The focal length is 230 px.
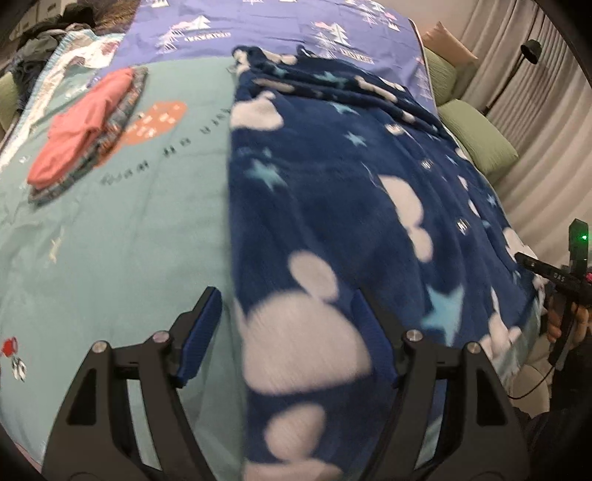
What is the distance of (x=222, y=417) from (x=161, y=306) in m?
0.072

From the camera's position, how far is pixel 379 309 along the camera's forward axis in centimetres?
8.8

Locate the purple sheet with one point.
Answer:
(281, 26)

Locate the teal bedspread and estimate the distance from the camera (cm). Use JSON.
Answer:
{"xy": [122, 236], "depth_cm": 13.5}

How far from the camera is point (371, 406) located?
7.9 cm

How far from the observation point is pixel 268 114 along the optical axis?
0.200 meters

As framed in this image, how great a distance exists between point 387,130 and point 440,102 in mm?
1355

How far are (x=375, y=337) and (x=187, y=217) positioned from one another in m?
0.134

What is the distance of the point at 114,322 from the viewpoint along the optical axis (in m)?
0.102

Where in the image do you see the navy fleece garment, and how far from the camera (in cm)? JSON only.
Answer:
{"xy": [333, 207], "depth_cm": 14.1}

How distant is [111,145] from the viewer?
22.1 cm

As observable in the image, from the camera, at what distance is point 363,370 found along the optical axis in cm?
8.8

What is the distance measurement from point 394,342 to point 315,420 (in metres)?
0.047

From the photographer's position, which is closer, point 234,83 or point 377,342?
point 377,342

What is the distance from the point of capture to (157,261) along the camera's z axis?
0.127 metres

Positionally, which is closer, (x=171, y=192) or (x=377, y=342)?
(x=377, y=342)

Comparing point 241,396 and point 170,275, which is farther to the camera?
point 170,275

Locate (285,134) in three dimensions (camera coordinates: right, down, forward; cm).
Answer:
(-0.1, -8.6, 18.6)

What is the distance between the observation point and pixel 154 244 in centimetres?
13.3

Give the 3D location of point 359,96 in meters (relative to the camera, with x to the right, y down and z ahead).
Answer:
(0.107, -0.198, 0.276)
